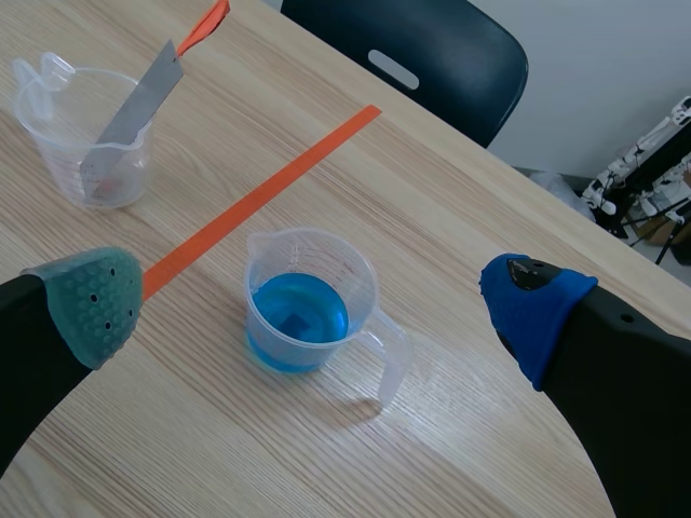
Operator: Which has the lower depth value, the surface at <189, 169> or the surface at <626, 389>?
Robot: In the comparison between the surface at <189, 169> and the surface at <626, 389>, the closer to the camera is the surface at <626, 389>.
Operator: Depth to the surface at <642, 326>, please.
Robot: The camera sees the surface at <642, 326> at a depth of 7.2 centimeters.
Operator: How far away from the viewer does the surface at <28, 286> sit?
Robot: The surface at <28, 286> is at a depth of 7.7 centimeters.
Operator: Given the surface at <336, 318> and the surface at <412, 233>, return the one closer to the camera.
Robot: Comparing the surface at <336, 318> and the surface at <412, 233>, the smaller distance from the camera belongs to the surface at <336, 318>.
